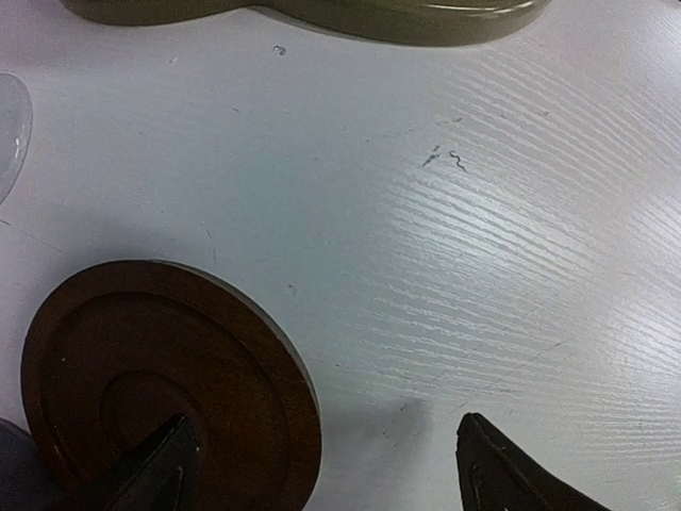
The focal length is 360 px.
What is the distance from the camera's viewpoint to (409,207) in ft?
0.363

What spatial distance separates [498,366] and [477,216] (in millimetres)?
52

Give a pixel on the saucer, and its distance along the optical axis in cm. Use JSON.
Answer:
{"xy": [161, 373], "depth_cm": 9.9}

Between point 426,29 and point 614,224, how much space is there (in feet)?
0.346

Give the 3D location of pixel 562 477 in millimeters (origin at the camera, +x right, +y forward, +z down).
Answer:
(102, 114, 100)

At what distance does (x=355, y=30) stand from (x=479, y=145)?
5.7cm

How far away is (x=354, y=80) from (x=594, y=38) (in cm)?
12.2

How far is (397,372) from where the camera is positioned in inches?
4.33

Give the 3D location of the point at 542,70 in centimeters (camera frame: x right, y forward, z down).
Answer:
(8.4, 11.5, -7.1)

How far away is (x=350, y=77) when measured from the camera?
0.362 ft

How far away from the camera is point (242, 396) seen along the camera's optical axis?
0.327ft

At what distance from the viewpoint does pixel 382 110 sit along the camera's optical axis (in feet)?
0.363

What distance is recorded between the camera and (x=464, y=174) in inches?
4.41

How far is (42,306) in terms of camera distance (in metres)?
0.092

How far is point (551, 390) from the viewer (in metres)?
0.113

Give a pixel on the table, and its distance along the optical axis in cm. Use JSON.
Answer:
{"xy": [479, 213], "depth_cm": 11.2}
